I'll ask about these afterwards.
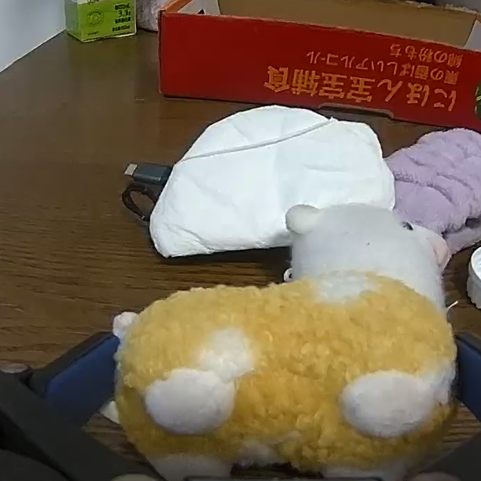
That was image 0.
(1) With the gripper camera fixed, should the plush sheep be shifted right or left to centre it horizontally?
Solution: left
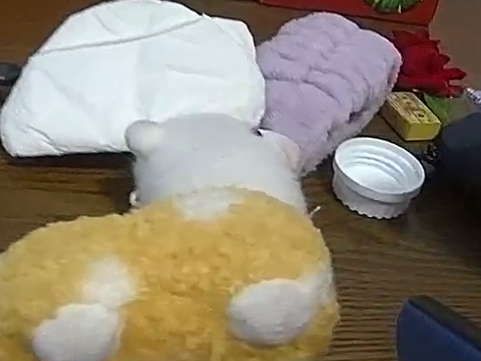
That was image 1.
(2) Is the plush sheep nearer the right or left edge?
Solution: left
